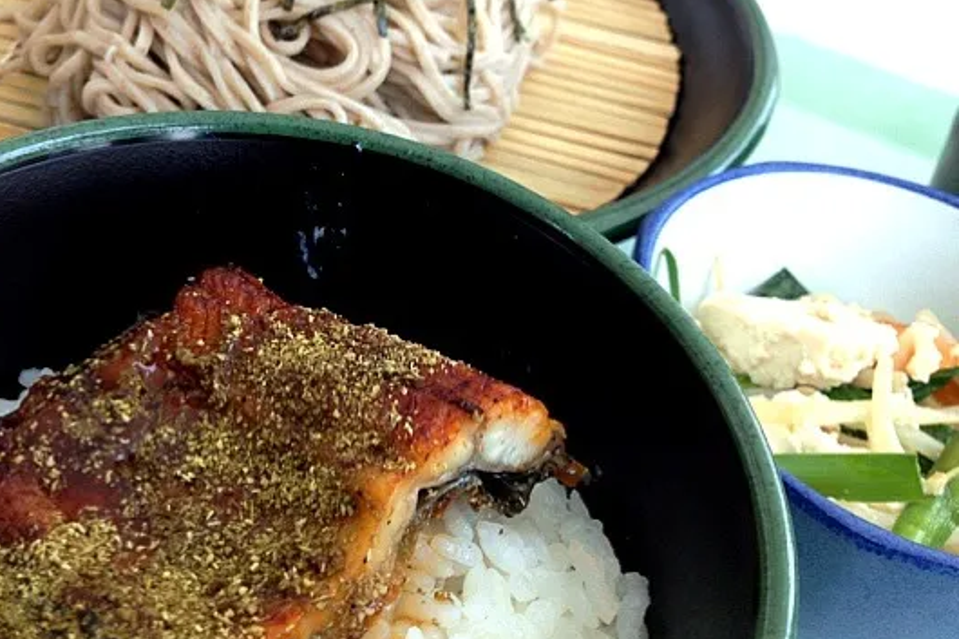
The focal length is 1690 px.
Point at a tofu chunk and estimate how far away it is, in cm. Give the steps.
Pixel: (795, 339)
Opposite edges: (699, 323), (896, 350)
Apparent size = √((896 - 699)² + (350 - 323)²) = 199 px
Actual size ≈ 3.8 cm
Distance = focal length · actual size / apparent size = 1690 · 3.8 / 199 = 32.3 cm
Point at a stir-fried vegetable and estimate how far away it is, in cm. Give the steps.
Pixel: (858, 475)
Opposite edges: (775, 462), (921, 484)
Apparent size = √((921 - 775)² + (484 - 462)²) = 148 px
Actual size ≈ 2.6 cm
Distance = focal length · actual size / apparent size = 1690 · 2.6 / 148 = 29.7 cm
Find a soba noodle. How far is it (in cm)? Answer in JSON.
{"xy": [261, 47], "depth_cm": 37.0}
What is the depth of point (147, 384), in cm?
26.5
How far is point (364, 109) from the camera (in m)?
0.373
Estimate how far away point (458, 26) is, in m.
0.392
